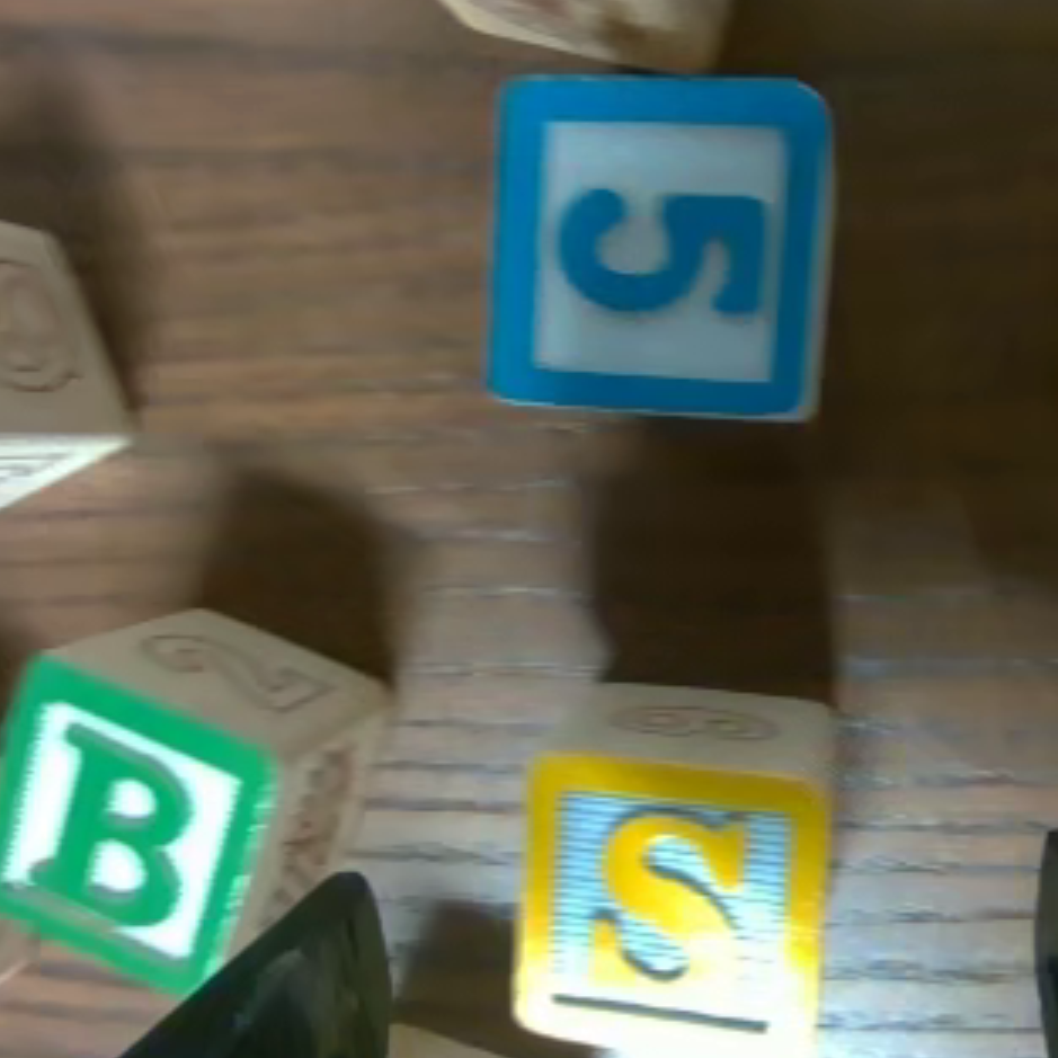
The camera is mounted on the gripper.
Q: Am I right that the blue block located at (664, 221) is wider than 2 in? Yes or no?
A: no
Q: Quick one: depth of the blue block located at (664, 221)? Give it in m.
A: 0.100 m
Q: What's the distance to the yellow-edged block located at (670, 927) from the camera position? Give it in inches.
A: 4.2 in
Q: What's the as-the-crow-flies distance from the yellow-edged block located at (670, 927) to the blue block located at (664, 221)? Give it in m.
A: 0.067 m
